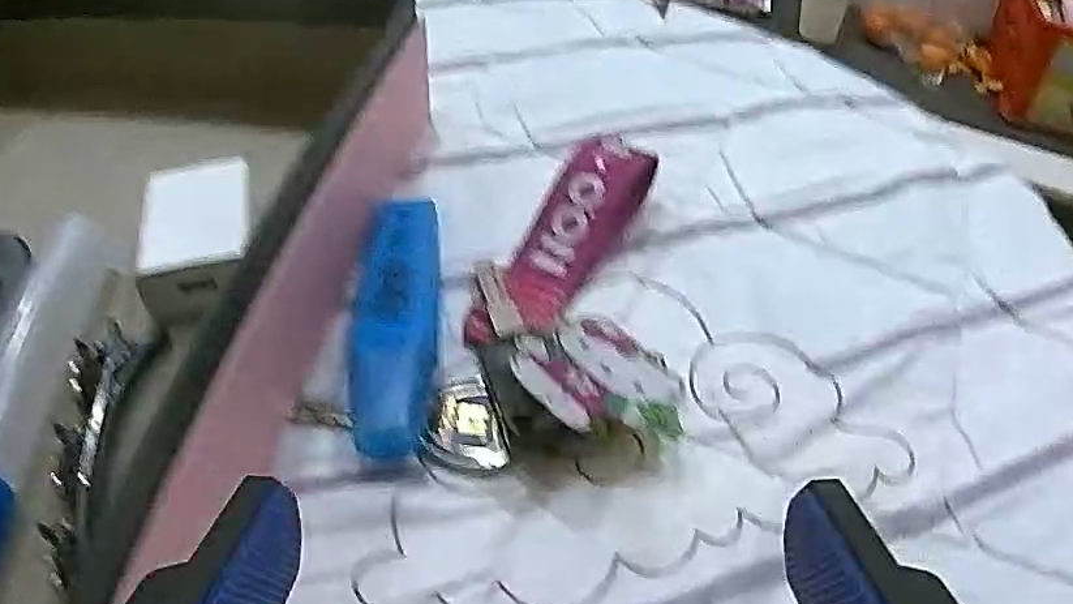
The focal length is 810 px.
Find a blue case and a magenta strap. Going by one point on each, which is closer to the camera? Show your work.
Blue case: at (396, 312), depth ≈ 23.2 cm
Magenta strap: at (606, 176), depth ≈ 27.1 cm
Depths: 23.2 < 27.1
Closer: blue case
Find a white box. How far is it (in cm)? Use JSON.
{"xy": [194, 218], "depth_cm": 24.3}
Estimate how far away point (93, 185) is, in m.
0.288
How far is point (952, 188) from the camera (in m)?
0.298
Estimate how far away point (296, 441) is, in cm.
22.0
